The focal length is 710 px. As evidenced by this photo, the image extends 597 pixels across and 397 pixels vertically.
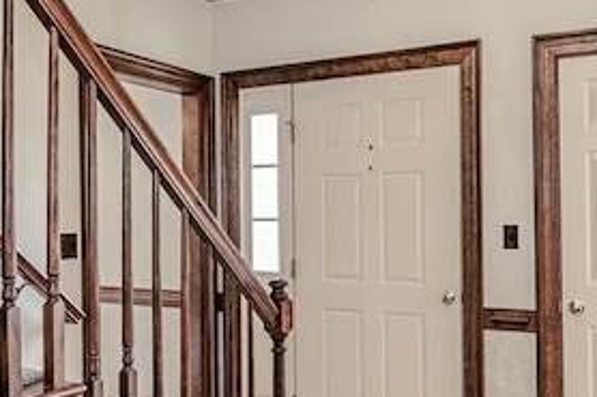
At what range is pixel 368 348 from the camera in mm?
3460

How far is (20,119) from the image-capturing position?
2692mm

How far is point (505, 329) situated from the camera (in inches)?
120

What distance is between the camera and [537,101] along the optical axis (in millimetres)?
3004

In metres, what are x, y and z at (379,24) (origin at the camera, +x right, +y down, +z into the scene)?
(0.39, -0.84, 3.41)

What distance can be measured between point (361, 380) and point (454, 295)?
0.66 m

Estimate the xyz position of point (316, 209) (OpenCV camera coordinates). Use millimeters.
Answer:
(97, 57, 3600)

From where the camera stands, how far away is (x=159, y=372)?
5.74 feet

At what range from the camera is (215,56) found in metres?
3.86

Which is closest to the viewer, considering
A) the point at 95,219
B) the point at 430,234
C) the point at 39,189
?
the point at 95,219

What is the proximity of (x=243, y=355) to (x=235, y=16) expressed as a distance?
5.92 feet

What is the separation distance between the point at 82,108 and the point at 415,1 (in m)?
2.12

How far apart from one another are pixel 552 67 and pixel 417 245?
100cm

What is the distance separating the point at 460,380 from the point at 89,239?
2160 millimetres

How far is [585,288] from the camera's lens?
2930 mm

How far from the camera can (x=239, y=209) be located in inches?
148

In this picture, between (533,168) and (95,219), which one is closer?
(95,219)

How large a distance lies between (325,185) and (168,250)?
961mm

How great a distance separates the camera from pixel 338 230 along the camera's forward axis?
11.6ft

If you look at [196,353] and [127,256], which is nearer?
[127,256]

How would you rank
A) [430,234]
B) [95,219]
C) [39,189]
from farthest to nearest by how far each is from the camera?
[430,234], [39,189], [95,219]

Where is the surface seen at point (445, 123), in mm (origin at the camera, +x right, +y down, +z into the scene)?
(686, -347, 3265)

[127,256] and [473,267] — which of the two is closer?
[127,256]
